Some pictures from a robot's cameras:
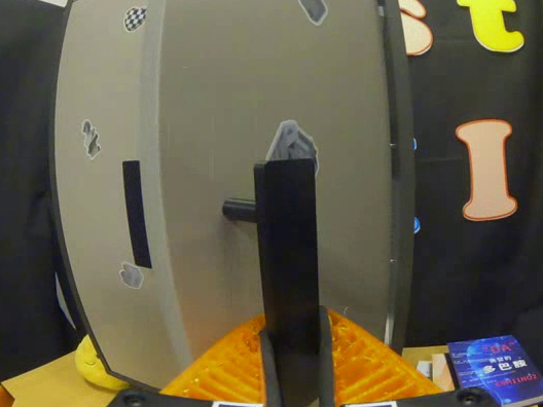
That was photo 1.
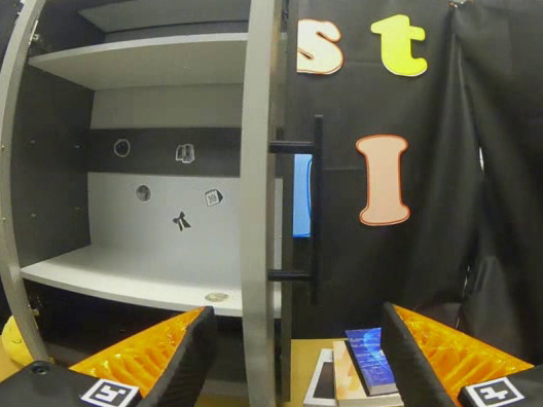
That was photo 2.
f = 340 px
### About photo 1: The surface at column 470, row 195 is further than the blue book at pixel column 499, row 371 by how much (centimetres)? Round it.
The gap is 13 centimetres.

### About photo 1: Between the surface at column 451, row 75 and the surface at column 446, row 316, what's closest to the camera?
The nearer one is the surface at column 451, row 75.

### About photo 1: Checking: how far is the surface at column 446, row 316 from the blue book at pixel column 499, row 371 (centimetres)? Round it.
Roughly 17 centimetres in a straight line.

